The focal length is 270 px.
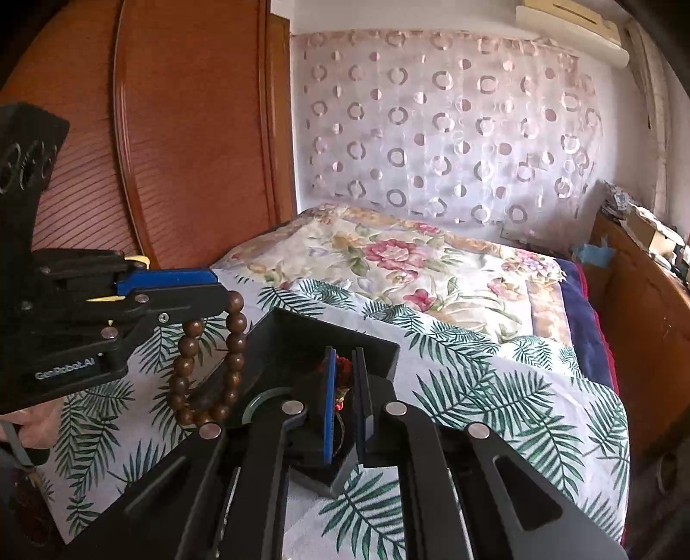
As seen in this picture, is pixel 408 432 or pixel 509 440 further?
pixel 509 440

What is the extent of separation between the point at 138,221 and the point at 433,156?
1774mm

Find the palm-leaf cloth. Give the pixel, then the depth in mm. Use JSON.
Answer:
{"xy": [496, 388], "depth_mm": 223}

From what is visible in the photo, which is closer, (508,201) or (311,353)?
(311,353)

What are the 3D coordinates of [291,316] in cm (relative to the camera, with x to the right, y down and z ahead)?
(-4.8, 2.4, 24.3)

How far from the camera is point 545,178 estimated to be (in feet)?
4.259

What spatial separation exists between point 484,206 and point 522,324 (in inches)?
50.54

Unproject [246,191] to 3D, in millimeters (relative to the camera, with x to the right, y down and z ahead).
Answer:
(-445, -452, 1093)

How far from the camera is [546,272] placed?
3.001ft

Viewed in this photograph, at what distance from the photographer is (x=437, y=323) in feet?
2.267

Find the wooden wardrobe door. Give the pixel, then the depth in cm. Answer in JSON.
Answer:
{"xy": [181, 142], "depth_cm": 70.7}

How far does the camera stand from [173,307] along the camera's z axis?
102mm

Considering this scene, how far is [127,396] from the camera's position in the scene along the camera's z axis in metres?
0.212

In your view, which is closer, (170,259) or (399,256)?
(170,259)

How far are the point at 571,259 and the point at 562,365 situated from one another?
1215 millimetres

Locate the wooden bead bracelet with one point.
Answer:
(207, 362)

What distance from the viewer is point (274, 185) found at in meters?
1.248

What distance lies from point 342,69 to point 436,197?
1.234 m

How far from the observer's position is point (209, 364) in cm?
26.2

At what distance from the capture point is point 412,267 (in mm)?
956

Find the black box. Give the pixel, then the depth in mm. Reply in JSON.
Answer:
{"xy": [302, 340], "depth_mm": 249}
